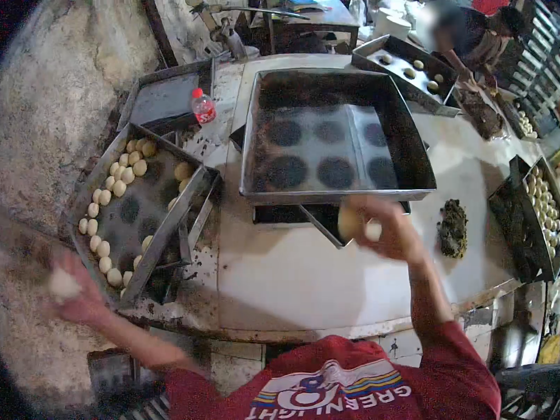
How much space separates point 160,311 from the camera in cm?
52.8

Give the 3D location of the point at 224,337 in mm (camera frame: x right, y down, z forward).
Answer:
(-151, 332, 480)

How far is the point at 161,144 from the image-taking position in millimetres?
541

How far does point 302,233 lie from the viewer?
1.812ft

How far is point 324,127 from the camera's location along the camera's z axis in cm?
52.5

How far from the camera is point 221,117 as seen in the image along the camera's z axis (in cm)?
74.6

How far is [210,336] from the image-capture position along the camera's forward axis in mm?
481

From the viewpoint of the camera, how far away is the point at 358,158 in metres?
0.479

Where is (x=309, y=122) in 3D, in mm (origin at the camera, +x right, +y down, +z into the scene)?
(76, -233, 537)

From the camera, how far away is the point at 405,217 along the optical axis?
26.0cm

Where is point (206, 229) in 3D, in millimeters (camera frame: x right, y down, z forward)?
(-214, 55, 600)

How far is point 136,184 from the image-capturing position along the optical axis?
0.529 meters
